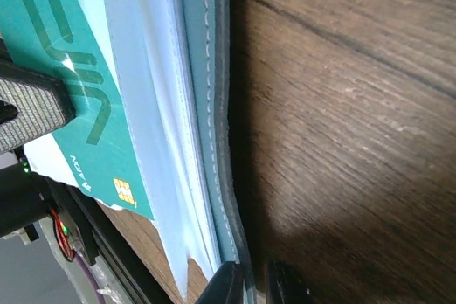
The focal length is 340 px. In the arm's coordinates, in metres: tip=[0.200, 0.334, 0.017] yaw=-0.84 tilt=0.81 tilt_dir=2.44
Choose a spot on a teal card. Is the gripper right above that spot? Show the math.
Teal card: pixel (40, 20)
Where the gripper would land: (258, 279)
Offset right in the picture ≈ -0.071 m
Offset up in the picture ≈ 0.062 m
Picture right, in the arm's axes = (cos(yaw), sin(yaw)) = (cos(-0.84), sin(-0.84)) = (0.667, -0.745)
Picture up, in the arm's axes = (-sin(yaw), cos(yaw)) = (0.745, 0.667)
Move = offset right × picture right + offset up × picture up = -0.071 × (0.667, -0.745) + 0.062 × (0.745, 0.667) = (-0.001, 0.094) m
New position = tip + move = (0.200, 0.334) + (-0.001, 0.094) = (0.199, 0.428) m
Distance to move = √((-0.001)² + 0.094²) = 0.094 m
Lined up (within 0.02 m)? 0.094 ≥ 0.02, so no
